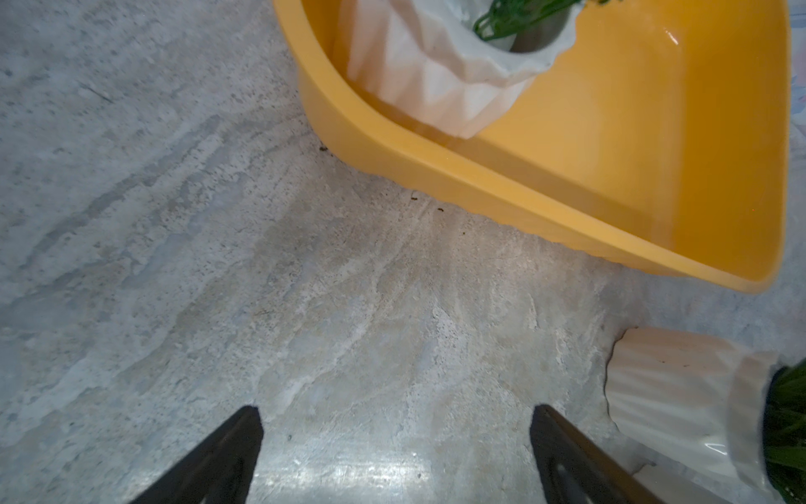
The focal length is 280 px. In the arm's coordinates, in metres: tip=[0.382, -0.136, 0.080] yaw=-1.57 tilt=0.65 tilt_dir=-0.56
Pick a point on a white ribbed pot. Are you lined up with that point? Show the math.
White ribbed pot: at (686, 385)
Where the gripper would land if lowered vertically: (353, 363)
Gap right in the image ≈ 0.221 m
Gap up in the image ≈ -0.026 m
Image right, in the arm's axes = (cos(yaw), sin(yaw)) = (cos(-1.57), sin(-1.57)) = (0.001, -1.000)
Image up, in the arm's axes = (-sin(yaw), cos(yaw)) = (1.000, 0.001)
Move = gap right × image right + gap up × image up = 0.221 × (0.001, -1.000) + (-0.026) × (1.000, 0.001) = (-0.026, -0.221) m
Target = tip + move = (0.382, -0.136) + (-0.026, -0.221) = (0.356, -0.357) m
Length of the move = √((-0.026)² + (-0.221)²) = 0.223 m
Lined up (within 0.02 m)? 0.223 ≥ 0.02, so no
